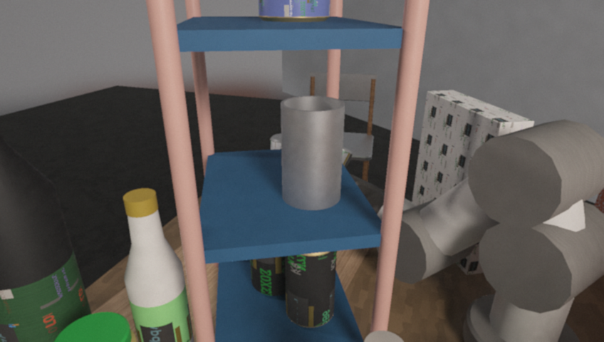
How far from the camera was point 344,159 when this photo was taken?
2.475 ft

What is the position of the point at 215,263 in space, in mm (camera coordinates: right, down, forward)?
(-144, 155, 636)

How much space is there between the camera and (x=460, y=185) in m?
0.480

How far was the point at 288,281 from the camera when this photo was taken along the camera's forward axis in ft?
1.596

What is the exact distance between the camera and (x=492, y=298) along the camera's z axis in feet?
1.726

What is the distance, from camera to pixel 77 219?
239.3cm

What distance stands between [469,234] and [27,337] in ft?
1.649

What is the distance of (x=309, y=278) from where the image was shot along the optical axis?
0.466 m

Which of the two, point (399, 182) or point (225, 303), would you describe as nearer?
point (399, 182)

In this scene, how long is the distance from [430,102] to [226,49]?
504 mm

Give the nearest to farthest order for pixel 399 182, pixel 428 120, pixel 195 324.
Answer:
1. pixel 399 182
2. pixel 195 324
3. pixel 428 120

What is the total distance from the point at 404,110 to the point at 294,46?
0.103m

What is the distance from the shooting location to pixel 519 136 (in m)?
0.379

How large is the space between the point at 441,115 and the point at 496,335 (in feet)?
1.162

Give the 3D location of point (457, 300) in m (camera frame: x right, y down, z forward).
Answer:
(0.232, 0.193, 0.571)

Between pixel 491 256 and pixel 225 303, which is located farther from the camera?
pixel 225 303

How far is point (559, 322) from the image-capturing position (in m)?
0.428
